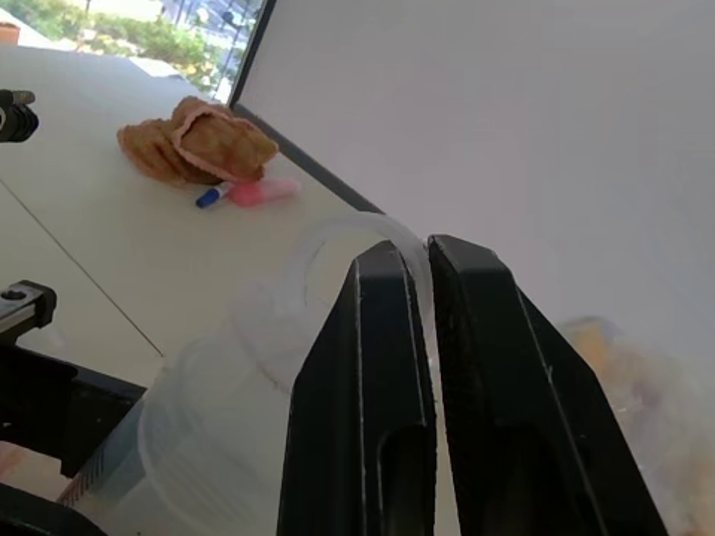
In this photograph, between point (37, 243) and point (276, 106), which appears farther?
point (276, 106)

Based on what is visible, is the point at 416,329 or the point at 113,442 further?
the point at 113,442

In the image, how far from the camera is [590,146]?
0.648 m

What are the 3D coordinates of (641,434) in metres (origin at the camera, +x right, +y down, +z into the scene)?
(0.200, 0.117, 0.425)

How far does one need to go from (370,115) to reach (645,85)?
1.095 ft

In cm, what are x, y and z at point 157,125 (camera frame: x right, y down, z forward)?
(-19.9, -14.1, 57.1)

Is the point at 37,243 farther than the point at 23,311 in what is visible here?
Yes

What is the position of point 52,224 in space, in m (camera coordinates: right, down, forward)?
(-0.252, -0.036, 0.478)

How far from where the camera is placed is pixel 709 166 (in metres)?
0.591

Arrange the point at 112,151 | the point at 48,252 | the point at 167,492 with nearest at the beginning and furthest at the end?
1. the point at 167,492
2. the point at 48,252
3. the point at 112,151

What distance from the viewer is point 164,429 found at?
12.5 cm

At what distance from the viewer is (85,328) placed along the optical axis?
0.392 metres

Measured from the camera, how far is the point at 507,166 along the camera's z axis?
2.295 ft

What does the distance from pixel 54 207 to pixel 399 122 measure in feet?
1.428

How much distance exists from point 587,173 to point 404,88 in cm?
25.4

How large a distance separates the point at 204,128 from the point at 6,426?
1.454ft

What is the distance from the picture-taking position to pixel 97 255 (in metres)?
0.466

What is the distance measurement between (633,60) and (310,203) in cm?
39.5

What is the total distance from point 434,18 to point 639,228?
1.151 feet

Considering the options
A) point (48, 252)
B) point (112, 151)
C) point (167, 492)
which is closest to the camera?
point (167, 492)

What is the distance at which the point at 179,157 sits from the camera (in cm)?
57.7

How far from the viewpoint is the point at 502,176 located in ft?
2.307

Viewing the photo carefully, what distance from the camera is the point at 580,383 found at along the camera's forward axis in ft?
0.217
